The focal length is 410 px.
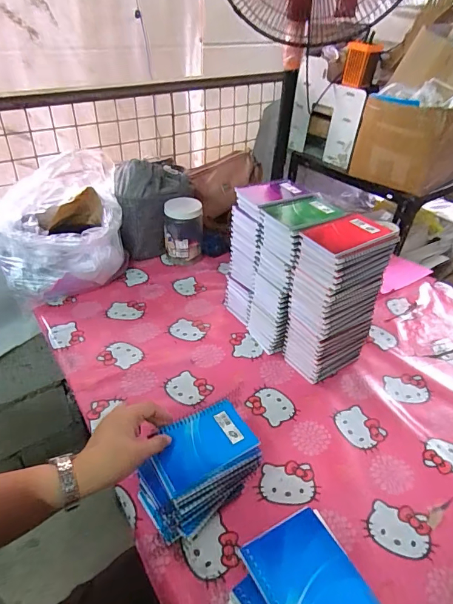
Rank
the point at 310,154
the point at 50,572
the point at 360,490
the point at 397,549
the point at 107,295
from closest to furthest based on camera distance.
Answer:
the point at 397,549 < the point at 360,490 < the point at 107,295 < the point at 50,572 < the point at 310,154

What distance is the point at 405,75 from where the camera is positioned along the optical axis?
3.500 ft

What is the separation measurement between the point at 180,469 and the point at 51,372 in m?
0.821

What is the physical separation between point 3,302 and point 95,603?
0.770 m

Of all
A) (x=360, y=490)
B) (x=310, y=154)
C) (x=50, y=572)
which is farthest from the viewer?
(x=310, y=154)

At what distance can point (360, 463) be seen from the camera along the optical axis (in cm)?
64.3

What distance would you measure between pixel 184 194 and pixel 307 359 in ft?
1.819

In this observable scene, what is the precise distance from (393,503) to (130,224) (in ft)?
2.701

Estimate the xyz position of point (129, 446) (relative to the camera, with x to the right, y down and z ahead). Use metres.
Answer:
(-0.116, 0.172, 0.477)

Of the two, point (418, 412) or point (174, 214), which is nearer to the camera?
point (418, 412)

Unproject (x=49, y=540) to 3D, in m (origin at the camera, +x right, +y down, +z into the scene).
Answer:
(-0.521, 0.701, 1.167)

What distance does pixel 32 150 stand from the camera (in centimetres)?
94.8

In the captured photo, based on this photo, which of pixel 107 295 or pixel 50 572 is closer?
pixel 107 295

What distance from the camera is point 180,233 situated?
1.046 m

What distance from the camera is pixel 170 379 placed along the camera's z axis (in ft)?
2.507

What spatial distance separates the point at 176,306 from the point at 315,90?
79.9cm

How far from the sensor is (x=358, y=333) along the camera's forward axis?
2.493ft

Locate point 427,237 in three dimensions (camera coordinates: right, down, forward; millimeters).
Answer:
(671, -216, 1387)

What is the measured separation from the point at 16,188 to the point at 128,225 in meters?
0.268

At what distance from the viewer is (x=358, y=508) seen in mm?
584

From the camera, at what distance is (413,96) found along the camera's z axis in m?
1.018

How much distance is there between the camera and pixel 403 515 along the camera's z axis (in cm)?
57.9
